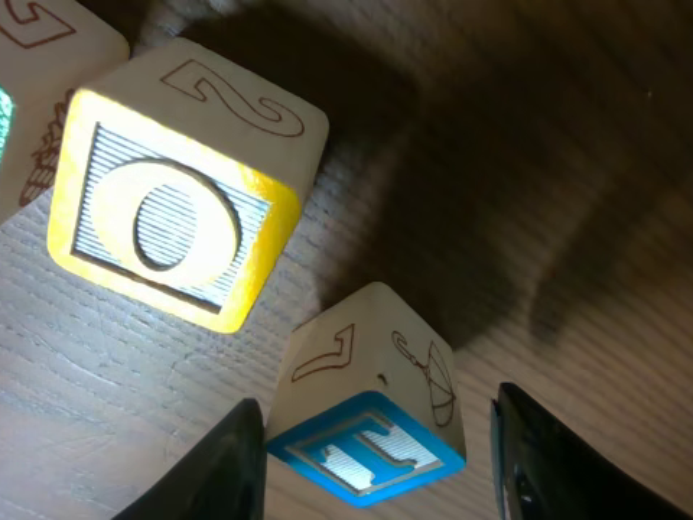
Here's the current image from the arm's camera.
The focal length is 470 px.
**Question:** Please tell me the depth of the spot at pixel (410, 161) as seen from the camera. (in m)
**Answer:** 0.088 m

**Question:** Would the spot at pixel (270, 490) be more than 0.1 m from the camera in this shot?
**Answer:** yes

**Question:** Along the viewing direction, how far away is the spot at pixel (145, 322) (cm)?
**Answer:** 11.9 cm

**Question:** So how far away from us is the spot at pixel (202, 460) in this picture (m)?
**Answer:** 0.070 m

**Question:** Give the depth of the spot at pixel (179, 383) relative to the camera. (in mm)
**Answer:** 132 mm

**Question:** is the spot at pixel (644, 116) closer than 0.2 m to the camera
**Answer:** yes

